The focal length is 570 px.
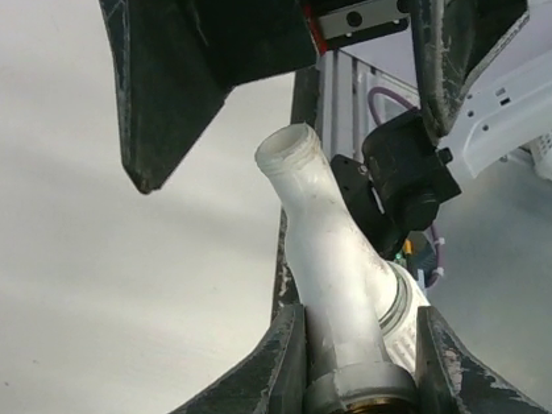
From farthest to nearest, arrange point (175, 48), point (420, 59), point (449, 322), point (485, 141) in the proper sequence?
point (449, 322), point (485, 141), point (175, 48), point (420, 59)

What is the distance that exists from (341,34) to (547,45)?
32.0 centimetres

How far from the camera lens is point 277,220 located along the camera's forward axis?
1.835ft

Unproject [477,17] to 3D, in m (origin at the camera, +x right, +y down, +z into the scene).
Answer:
(0.064, -0.061, 0.177)

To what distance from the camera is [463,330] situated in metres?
0.574

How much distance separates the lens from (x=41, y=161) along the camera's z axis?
0.488 m

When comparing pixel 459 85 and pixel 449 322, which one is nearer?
pixel 459 85

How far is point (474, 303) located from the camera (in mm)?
605

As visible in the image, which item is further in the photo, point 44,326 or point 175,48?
point 44,326

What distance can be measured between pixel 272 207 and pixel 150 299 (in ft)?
0.524

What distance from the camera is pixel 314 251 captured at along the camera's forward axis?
15.2cm

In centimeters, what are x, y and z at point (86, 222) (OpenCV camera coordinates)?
(-14.4, 1.3, 47.2)

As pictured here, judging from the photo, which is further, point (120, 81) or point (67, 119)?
point (67, 119)

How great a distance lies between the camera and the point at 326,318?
0.136 metres

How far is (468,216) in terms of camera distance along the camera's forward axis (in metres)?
0.693

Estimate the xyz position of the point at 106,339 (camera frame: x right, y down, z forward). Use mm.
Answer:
(-118, 94, 422)

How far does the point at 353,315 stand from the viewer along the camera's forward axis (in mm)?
134

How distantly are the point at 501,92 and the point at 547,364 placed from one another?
332 mm

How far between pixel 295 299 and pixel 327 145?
8.29 inches

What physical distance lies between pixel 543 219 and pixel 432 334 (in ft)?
2.458

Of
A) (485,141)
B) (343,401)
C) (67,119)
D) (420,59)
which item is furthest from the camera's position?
(67,119)

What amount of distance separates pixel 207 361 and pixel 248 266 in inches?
3.89

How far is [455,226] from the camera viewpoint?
67.2cm
